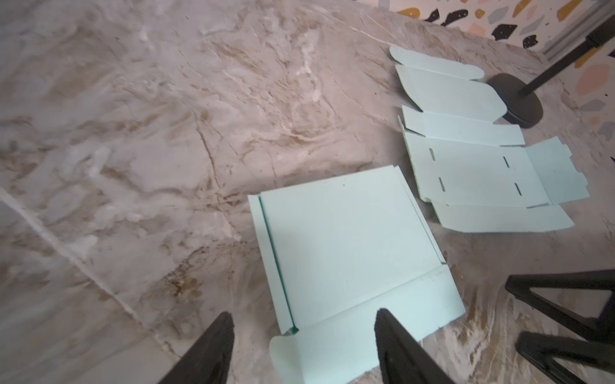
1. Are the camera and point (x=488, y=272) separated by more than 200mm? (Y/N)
Y.
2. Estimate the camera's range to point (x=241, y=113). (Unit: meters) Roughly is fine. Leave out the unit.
0.25
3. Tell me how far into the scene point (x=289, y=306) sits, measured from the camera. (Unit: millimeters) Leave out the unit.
150
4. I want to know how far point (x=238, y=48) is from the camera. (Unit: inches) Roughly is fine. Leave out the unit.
11
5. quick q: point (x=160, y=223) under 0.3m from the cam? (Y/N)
Y.
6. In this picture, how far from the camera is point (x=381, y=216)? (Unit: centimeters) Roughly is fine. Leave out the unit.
20
